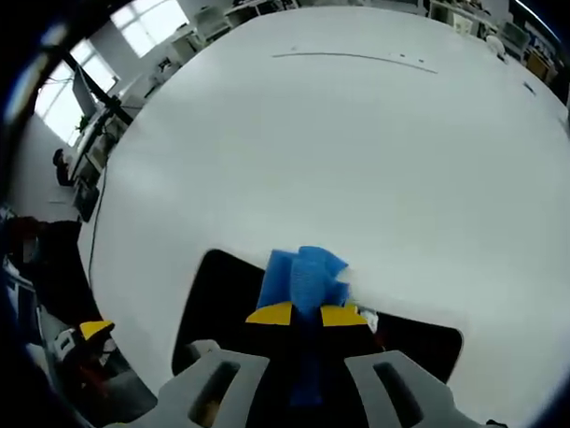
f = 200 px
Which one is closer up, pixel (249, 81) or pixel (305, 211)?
pixel (305, 211)
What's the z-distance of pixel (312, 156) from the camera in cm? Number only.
17.9
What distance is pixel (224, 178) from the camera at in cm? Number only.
20.0
